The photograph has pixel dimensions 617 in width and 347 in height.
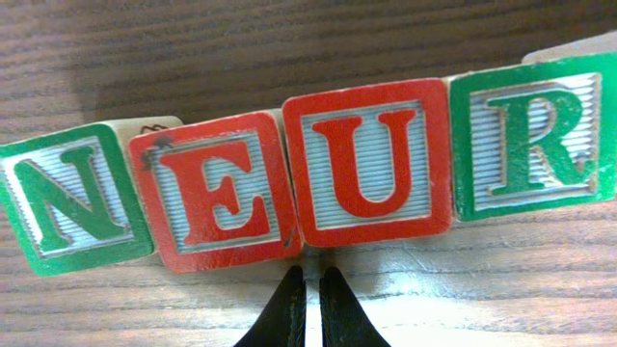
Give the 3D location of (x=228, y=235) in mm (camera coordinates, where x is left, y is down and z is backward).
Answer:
(17, 13, -64)

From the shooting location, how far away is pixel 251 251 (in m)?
0.06

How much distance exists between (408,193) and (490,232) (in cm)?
4.9

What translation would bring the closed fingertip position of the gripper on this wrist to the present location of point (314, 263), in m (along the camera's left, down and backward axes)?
(-0.002, -0.006, -0.002)

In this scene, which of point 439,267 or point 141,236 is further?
point 439,267

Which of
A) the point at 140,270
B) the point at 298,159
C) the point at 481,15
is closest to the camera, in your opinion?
the point at 298,159

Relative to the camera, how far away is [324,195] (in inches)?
2.41

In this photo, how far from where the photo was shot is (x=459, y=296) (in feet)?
0.32

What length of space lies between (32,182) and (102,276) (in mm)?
51

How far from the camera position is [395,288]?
0.10 metres

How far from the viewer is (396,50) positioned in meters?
0.08

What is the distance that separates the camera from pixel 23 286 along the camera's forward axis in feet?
0.34

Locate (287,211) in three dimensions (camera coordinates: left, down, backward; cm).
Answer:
(0.5, 0.8, -6.2)

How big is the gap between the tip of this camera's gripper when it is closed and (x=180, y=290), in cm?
4.2

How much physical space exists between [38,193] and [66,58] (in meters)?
0.04

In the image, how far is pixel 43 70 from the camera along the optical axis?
88 millimetres

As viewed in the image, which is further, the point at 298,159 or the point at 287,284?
the point at 287,284

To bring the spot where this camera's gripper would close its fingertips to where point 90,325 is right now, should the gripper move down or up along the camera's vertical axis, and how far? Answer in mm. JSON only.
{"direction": "down", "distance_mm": 18}

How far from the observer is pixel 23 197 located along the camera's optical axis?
0.210ft

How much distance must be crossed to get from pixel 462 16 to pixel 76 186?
0.324 ft

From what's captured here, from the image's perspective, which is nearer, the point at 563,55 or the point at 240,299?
the point at 563,55

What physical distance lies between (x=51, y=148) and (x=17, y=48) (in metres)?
0.05

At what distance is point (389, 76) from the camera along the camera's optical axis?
3.32 inches

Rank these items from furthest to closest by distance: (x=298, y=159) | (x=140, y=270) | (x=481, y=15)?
(x=140, y=270) → (x=481, y=15) → (x=298, y=159)

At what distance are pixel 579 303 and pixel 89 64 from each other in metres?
0.16

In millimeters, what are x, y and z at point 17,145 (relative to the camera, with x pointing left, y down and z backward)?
(59, -6, -62)

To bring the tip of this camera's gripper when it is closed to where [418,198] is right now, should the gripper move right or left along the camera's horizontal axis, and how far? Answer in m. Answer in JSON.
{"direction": "right", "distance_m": 0.022}
